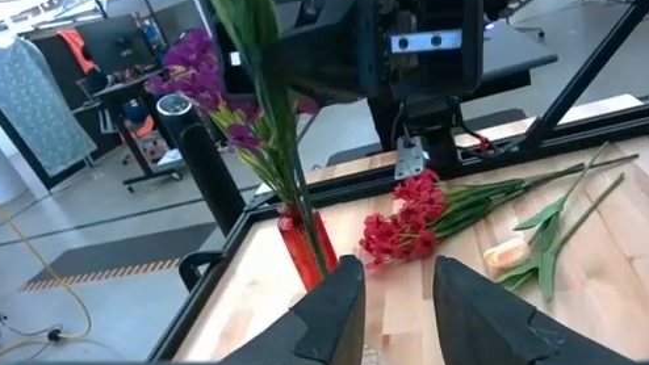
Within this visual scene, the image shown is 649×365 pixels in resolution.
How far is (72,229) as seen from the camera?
12.808ft

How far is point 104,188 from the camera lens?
471.8 centimetres

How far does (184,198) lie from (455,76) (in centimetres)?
360.8

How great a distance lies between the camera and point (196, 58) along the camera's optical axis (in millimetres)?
398

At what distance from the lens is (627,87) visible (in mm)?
2438

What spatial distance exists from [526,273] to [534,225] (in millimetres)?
82

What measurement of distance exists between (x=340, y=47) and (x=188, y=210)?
3.308 meters

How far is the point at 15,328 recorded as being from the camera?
263.1 centimetres

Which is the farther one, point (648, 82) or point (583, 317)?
point (648, 82)

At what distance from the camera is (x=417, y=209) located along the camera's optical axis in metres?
0.570

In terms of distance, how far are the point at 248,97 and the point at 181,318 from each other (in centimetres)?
37.9

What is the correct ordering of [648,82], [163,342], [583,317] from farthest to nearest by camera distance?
[648,82], [163,342], [583,317]

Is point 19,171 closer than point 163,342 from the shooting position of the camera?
No

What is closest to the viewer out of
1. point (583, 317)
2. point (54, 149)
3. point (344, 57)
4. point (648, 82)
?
point (344, 57)

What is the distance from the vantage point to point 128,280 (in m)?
2.686

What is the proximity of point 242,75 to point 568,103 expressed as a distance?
20.09 inches

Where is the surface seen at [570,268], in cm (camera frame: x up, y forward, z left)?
(-9.2, 43.3, -26.6)

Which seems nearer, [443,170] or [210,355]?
[210,355]

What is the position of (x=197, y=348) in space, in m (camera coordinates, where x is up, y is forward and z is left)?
(-0.208, 0.538, 0.157)

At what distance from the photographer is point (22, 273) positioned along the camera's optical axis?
3350 mm

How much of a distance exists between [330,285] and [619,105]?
831mm

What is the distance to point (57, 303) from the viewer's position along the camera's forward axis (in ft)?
8.937

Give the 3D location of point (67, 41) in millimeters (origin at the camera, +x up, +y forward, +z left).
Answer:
(1620, 5200, 2938)
